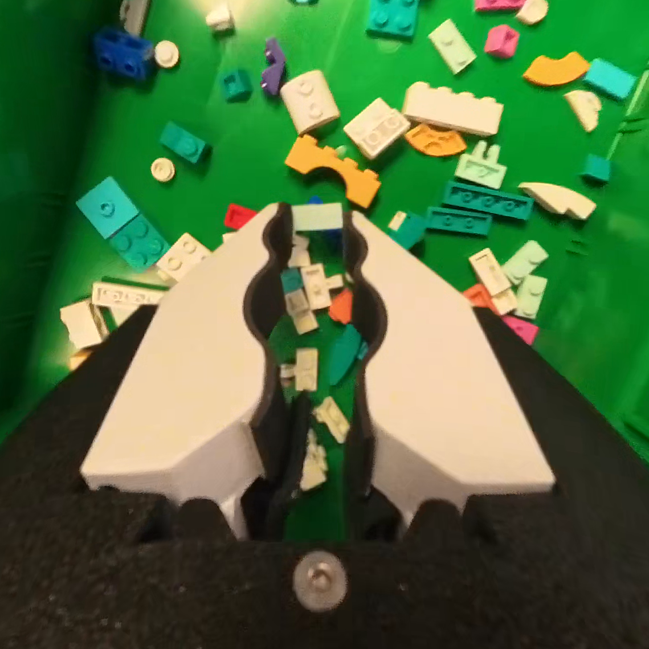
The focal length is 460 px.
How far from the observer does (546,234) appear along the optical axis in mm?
170

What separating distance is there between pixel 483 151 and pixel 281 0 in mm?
88

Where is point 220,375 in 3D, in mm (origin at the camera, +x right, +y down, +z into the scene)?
(-18, 8, 81)

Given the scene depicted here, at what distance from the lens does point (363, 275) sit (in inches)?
4.09

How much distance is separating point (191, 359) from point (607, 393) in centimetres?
12.7

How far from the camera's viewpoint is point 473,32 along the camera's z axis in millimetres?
147

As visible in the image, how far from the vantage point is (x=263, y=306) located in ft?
0.349

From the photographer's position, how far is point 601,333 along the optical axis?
0.152 meters

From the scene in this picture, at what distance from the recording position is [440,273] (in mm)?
172

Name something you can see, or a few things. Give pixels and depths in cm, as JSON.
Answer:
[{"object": "pale mint brick", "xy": [318, 219], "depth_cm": 14.3}, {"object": "loose bricks", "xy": [377, 129], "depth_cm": 14.6}]

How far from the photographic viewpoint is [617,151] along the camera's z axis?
160 mm

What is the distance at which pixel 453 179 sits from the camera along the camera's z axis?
0.162 metres

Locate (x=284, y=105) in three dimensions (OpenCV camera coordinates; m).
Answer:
(-0.014, -0.078, 0.150)
